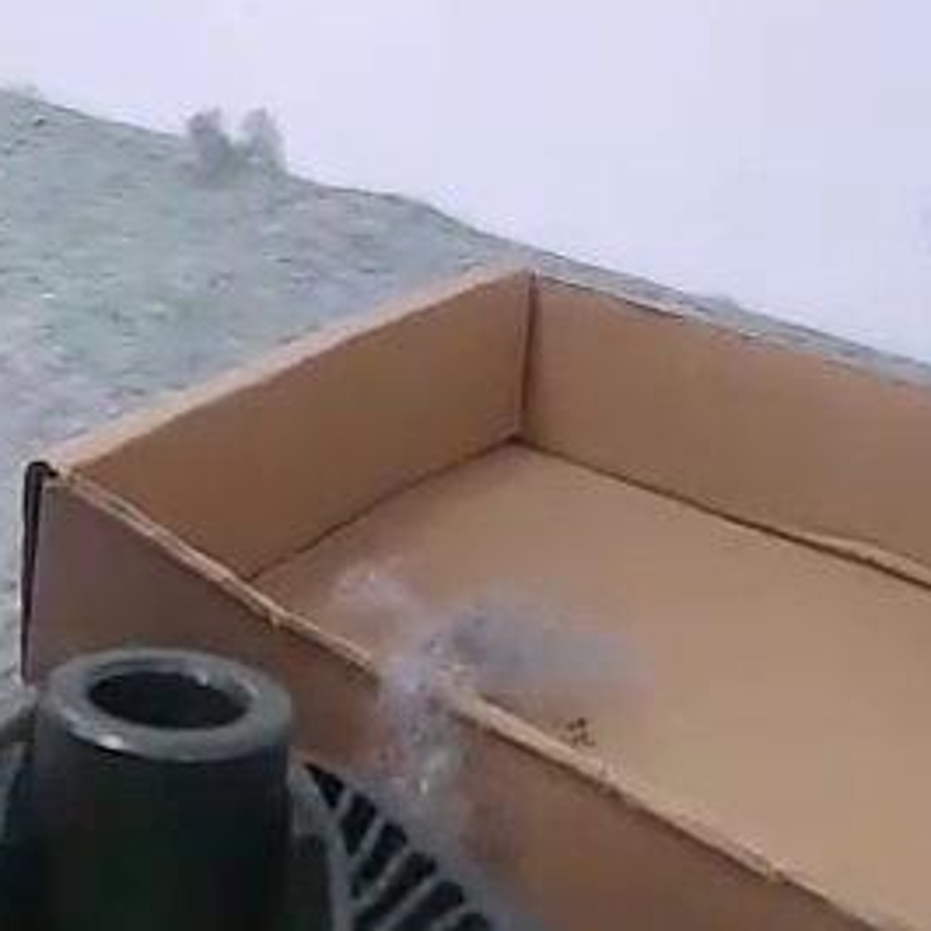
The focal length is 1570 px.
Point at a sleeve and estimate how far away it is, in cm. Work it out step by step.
Position in the image: (145, 925)
Opposite edges: (29, 901), (290, 930)
Apparent span = √((290 - 29)² + (930 - 901)²) = 263 px
Actual span ≈ 1.8 cm
Depth = focal length × actual span / apparent span = 1570 × 1.8 / 263 = 10.7 cm
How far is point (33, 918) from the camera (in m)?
0.11
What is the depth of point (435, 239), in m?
0.47
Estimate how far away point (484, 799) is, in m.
0.19
